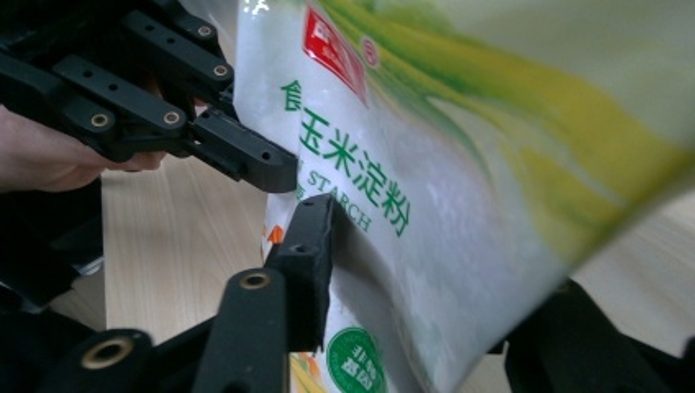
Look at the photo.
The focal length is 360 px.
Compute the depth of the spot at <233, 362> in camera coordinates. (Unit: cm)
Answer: 5.0
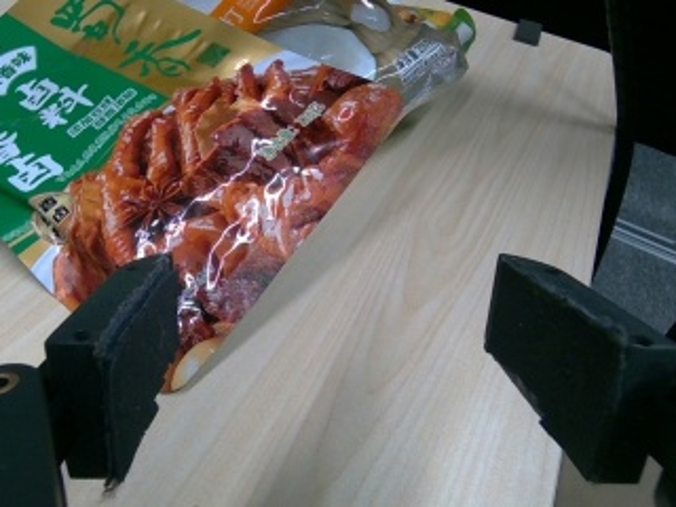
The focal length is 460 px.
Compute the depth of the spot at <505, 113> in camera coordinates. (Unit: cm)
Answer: 32.0
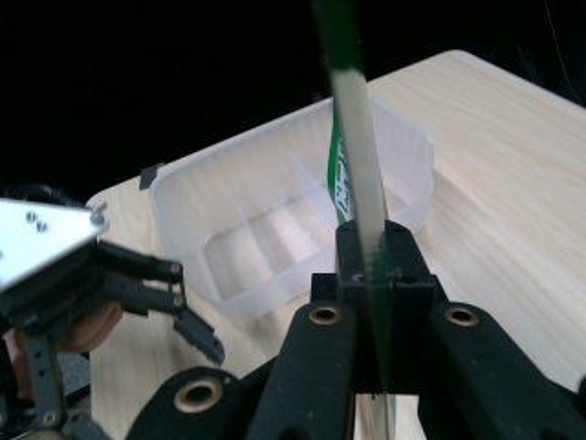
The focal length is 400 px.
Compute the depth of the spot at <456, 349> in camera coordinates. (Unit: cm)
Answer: 5.9
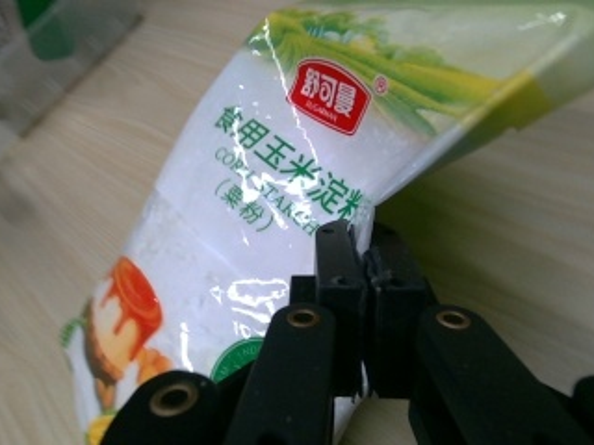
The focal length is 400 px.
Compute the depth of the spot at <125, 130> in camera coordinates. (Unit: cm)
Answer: 28.8
